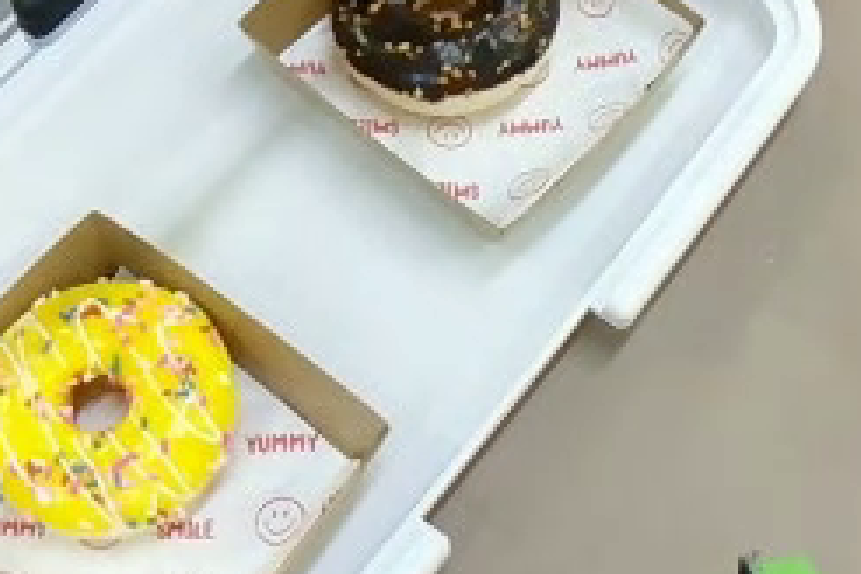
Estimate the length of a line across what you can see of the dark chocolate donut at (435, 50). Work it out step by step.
True size ≈ 9.0 cm
Opposite edges: (334, 7), (558, 7)
Size in the image = 558 - 334 = 224 px
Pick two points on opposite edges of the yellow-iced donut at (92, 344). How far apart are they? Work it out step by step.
True size ≈ 9.2 cm
Opposite edges: (106, 281), (106, 537)
Size in the image = 537 - 281 = 256 px
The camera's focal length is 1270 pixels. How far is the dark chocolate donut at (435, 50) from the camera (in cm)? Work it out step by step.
Depth = focal length · true size / size in the image = 1270 · 9.0 / 224 = 51.0 cm
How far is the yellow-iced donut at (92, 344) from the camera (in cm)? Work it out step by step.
Depth = focal length · true size / size in the image = 1270 · 9.2 / 256 = 45.6 cm
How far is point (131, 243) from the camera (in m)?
0.46
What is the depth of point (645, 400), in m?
0.45
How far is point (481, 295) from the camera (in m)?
0.47
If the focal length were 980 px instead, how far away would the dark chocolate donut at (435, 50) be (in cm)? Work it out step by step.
Depth = focal length · true size / size in the image = 980 · 9.0 / 224 = 39.4 cm
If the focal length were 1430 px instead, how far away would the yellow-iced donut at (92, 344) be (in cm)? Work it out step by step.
Depth = focal length · true size / size in the image = 1430 · 9.2 / 256 = 51.4 cm
